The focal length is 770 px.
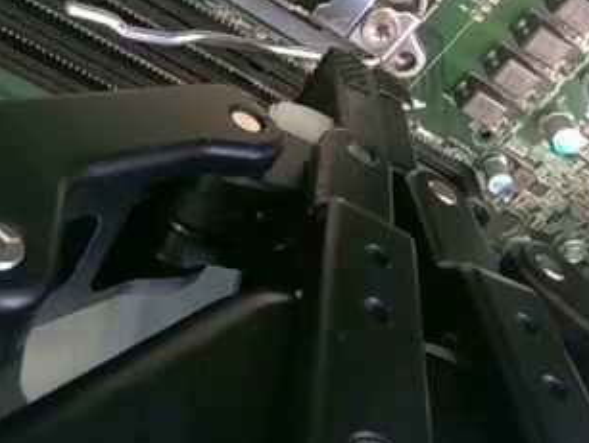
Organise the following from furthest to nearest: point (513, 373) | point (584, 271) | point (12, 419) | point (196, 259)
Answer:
point (584, 271) > point (196, 259) > point (513, 373) > point (12, 419)

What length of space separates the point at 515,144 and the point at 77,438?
158mm

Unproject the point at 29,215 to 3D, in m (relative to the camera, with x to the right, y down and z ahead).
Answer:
(-0.026, -0.001, 0.076)

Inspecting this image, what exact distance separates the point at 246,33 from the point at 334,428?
0.12m

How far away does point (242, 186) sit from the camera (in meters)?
0.11

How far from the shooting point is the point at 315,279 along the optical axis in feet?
0.28

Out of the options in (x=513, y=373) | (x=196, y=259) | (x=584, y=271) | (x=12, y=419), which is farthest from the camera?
(x=584, y=271)

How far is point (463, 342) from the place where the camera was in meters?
0.10

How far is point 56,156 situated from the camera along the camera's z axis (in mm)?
85

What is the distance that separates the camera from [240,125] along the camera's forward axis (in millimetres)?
109

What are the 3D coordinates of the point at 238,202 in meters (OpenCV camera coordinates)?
(-0.008, -0.003, 0.109)

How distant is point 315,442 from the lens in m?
0.07

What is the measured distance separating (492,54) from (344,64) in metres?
0.05

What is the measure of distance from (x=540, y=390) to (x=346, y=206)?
0.108 feet

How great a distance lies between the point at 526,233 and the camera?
218 mm

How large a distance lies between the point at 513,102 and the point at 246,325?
4.97 inches

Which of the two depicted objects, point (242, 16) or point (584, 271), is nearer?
point (242, 16)

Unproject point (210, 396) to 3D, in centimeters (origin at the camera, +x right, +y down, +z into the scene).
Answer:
(-0.8, 1.6, 7.3)

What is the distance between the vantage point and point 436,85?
184mm

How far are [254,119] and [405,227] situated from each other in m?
0.03

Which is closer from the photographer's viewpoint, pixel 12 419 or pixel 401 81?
pixel 12 419

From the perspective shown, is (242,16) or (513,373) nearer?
(513,373)

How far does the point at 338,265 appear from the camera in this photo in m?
0.09
